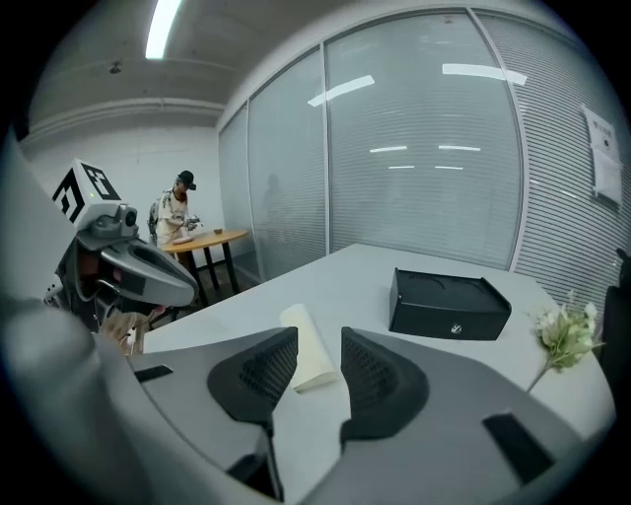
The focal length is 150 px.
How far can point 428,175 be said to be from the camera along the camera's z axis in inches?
23.46

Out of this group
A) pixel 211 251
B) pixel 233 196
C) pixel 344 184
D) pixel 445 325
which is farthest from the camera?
pixel 211 251

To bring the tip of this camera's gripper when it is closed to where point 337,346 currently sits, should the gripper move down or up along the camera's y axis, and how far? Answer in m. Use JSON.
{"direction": "down", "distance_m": 0.114}

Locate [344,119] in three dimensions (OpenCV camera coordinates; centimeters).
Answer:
(16.8, -85.8, 75.3)

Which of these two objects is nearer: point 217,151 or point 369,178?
point 369,178

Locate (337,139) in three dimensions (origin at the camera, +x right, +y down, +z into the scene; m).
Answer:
(0.126, -0.746, 0.825)

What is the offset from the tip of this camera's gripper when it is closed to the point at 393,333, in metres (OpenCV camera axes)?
(0.158, 0.106, 0.153)

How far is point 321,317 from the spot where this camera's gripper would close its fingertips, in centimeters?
23.4

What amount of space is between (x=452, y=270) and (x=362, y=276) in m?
0.401

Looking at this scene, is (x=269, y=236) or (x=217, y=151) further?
(x=217, y=151)

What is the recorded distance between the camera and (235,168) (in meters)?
1.653

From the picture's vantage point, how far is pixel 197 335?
24.8 cm

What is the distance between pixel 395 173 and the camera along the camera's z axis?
693 millimetres

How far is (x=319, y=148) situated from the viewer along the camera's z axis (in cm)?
91.3

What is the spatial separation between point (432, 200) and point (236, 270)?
2696mm

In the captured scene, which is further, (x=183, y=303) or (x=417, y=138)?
(x=417, y=138)

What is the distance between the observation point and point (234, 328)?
28.2 centimetres

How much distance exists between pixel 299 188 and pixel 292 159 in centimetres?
26.1

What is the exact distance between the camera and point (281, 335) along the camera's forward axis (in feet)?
0.304

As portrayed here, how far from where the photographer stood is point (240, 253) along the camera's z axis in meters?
2.136

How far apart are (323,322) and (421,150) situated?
0.888m

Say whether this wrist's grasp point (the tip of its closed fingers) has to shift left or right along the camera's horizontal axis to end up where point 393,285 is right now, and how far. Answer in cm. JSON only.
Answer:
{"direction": "right", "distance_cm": 19.0}

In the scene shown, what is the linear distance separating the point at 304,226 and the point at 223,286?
148.8 centimetres

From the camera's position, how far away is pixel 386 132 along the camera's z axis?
644mm

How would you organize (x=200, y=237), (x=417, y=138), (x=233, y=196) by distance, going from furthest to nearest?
(x=233, y=196)
(x=200, y=237)
(x=417, y=138)

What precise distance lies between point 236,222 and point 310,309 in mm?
2081

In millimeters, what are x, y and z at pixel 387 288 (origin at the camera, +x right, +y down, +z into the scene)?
(210, 103, 420)
